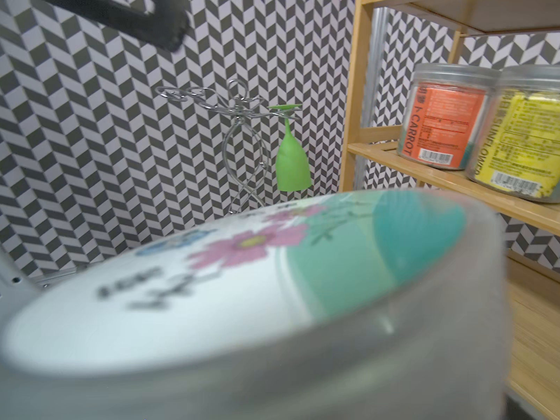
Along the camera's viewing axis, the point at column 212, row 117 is 59.7 centimetres out.
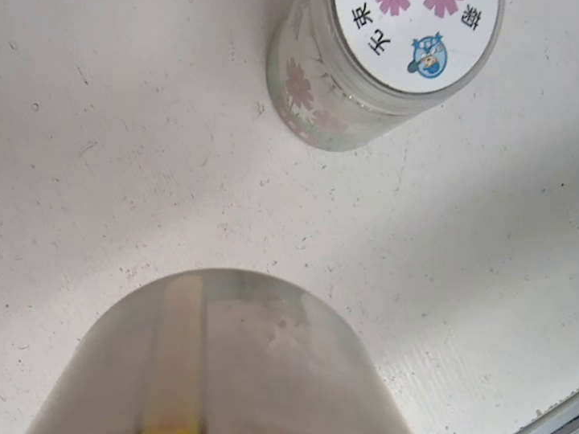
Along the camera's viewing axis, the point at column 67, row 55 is 29.0 centimetres out.
